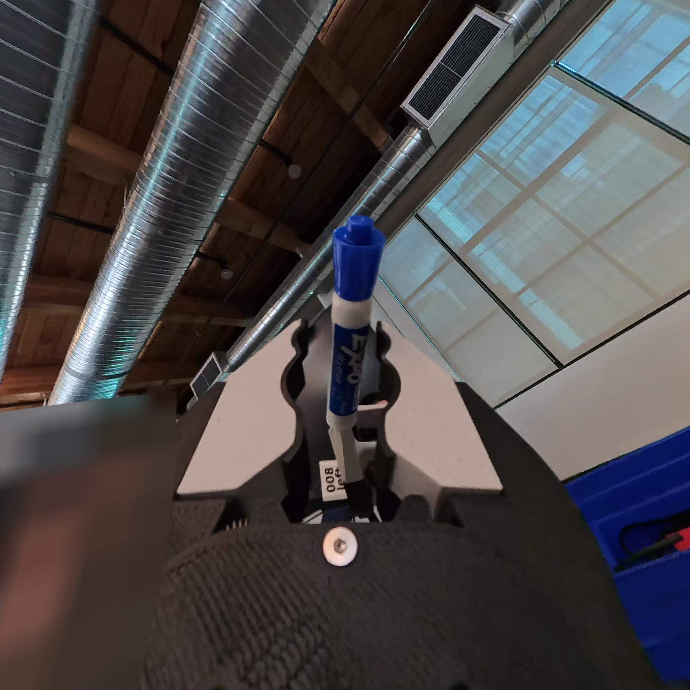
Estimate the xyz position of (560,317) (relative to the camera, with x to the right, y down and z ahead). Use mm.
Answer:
(1777, -223, 2384)

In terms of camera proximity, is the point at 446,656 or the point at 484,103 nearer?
the point at 446,656

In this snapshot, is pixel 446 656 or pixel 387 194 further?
pixel 387 194

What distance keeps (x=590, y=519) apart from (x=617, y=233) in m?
2.73

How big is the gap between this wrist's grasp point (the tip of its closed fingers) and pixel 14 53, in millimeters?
1839

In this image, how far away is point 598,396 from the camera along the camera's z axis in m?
2.20

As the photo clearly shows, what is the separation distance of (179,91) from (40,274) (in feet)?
6.48

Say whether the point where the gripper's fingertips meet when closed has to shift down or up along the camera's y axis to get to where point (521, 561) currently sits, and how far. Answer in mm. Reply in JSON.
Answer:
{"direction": "down", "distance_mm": 51}

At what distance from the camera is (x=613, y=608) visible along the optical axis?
0.152ft

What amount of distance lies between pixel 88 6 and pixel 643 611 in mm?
2062

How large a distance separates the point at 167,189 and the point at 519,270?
2.70 m

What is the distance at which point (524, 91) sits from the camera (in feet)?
8.08

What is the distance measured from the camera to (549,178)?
2.44 metres

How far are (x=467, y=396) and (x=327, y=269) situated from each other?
2878 millimetres

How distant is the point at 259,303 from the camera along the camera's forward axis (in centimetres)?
388.9

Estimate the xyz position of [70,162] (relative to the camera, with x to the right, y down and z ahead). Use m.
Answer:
(-1.544, -1.025, 1.627)

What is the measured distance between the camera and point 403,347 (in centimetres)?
11.0

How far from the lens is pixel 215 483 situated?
64 mm

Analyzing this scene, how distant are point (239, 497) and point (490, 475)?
0.06 m

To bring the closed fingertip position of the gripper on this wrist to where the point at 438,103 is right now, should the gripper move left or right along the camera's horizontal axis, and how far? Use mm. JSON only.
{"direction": "right", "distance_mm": 659}

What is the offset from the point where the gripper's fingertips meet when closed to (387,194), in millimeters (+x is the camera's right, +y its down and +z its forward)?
(367, -1270, 2311)

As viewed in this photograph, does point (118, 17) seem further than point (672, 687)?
Yes

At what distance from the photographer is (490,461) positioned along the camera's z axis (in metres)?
0.07

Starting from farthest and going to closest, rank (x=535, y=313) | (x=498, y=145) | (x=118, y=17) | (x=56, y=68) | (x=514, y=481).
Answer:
(x=498, y=145) > (x=535, y=313) > (x=118, y=17) > (x=56, y=68) > (x=514, y=481)

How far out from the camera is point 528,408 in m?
2.45

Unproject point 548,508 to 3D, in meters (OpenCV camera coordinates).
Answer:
(0.042, 0.034, 0.059)

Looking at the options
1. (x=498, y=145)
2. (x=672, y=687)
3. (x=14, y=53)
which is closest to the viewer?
(x=672, y=687)
